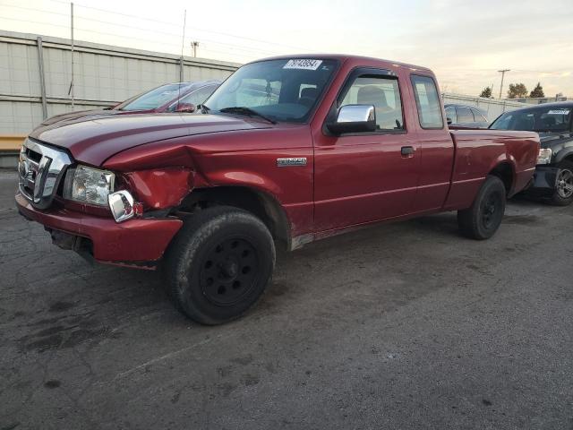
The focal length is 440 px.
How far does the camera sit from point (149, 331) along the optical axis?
2934 mm

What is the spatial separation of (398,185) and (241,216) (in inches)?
68.7

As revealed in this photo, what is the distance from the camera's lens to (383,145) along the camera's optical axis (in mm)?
3834

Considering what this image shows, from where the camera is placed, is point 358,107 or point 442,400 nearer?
point 442,400

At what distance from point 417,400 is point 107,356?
5.81 feet

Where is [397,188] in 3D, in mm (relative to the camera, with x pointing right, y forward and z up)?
(1015, 4051, 240)

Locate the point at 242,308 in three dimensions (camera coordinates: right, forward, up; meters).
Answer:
(-0.31, 3.09, -0.65)

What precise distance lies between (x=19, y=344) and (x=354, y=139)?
2.72 meters

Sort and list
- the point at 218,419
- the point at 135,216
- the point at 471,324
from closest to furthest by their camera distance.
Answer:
the point at 218,419
the point at 135,216
the point at 471,324

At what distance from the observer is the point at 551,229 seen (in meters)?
5.95

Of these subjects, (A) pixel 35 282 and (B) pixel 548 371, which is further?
(A) pixel 35 282

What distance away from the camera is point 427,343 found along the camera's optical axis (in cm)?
290

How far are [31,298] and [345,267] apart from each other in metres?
2.63

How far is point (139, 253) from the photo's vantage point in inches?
103

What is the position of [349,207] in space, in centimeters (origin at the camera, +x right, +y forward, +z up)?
(52, 368, 6)

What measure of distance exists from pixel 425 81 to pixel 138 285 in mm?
3359

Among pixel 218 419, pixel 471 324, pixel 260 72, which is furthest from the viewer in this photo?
pixel 260 72

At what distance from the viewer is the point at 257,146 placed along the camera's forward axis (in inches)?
118

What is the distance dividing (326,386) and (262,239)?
3.53 feet

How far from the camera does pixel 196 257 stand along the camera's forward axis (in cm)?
276

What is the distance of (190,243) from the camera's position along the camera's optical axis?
8.92 feet

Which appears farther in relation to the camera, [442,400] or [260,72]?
[260,72]

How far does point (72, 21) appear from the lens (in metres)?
10.4
